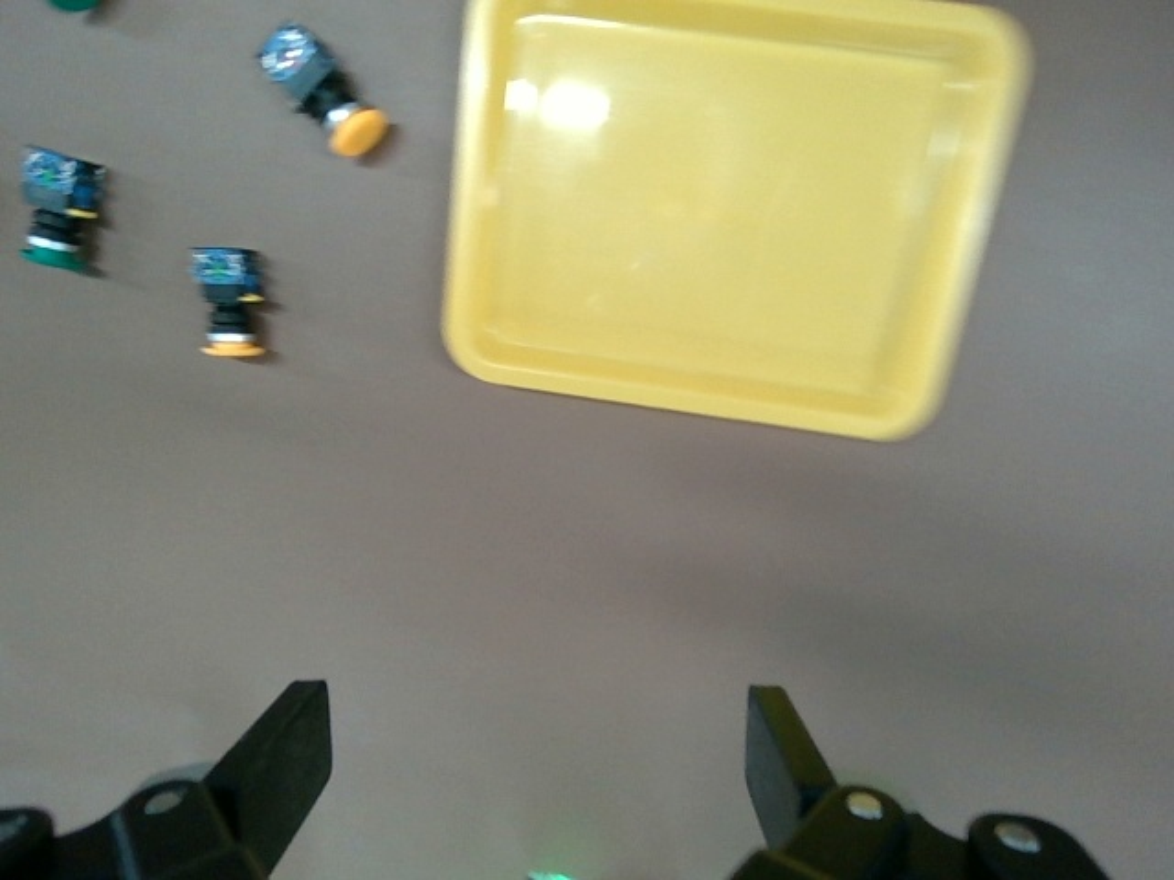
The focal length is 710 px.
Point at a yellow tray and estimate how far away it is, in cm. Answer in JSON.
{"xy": [723, 202], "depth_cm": 47.6}
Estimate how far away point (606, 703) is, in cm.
57.9
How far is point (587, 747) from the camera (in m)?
0.591
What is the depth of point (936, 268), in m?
0.467
